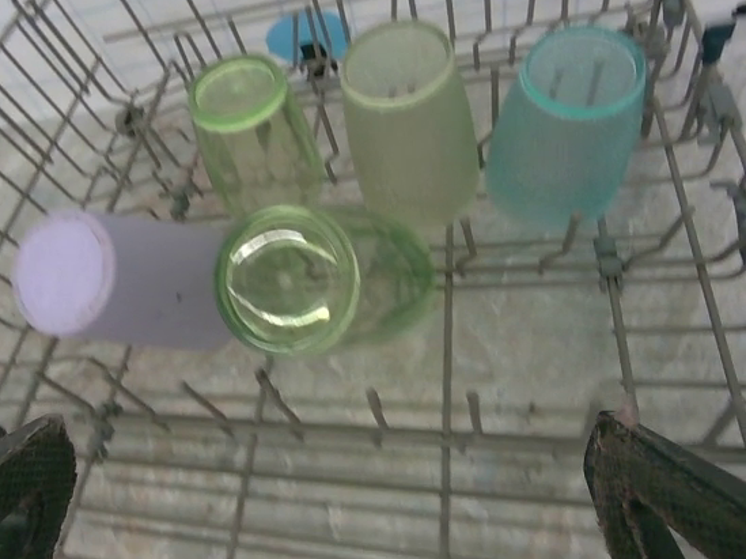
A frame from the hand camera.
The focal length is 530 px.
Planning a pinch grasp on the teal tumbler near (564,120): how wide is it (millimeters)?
About 67 mm

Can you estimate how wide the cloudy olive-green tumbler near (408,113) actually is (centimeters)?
About 6.7 cm

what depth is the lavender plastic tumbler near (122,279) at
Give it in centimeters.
About 24.7 cm

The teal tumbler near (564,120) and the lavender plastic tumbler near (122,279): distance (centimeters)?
About 21.7 cm

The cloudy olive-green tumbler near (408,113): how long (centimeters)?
About 12.9 cm

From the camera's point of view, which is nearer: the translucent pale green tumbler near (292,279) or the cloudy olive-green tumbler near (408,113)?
The translucent pale green tumbler

